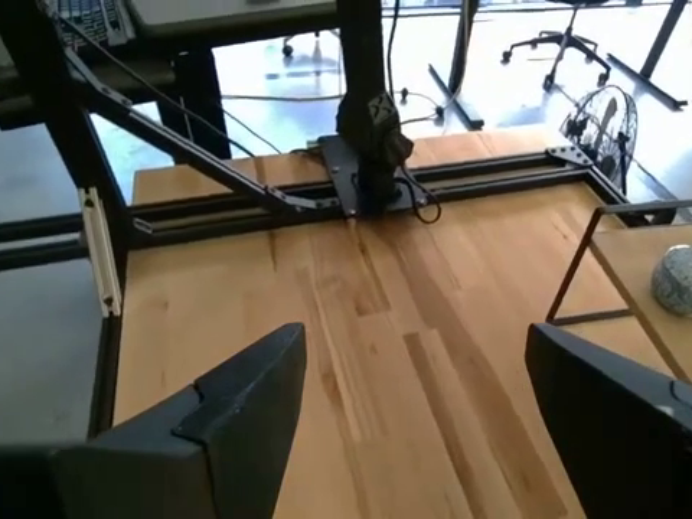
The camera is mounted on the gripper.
In the depth comparison of point [235, 413] and point [672, 316], the closer one is point [235, 413].
Between point [167, 446] and point [613, 130], the object deeper in the scene is point [613, 130].
The camera sees point [346, 297] at a depth of 594 millimetres.
The camera's distance to point [315, 235] comes out to 672 millimetres.
distance from point [672, 316] to point [315, 235] is roughly 443 millimetres
Measured from the camera, point [635, 372] is 75 millimetres away.
Measured point to point, point [167, 446] and point [635, 372] are 72 millimetres apart.
